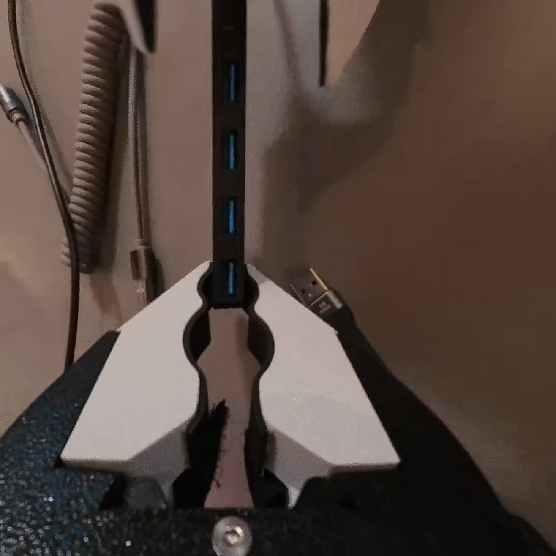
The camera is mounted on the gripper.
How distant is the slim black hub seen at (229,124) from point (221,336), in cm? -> About 10.1 cm apart.
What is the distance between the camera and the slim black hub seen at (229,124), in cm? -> It's roughly 10.8 cm from the lens.
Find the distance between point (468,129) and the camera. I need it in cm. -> It's roughly 13.8 cm from the lens.
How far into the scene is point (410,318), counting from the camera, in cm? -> I'd say 14.6 cm.
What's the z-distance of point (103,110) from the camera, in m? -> Somewhere near 0.173 m.
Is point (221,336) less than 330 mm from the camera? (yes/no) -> Yes
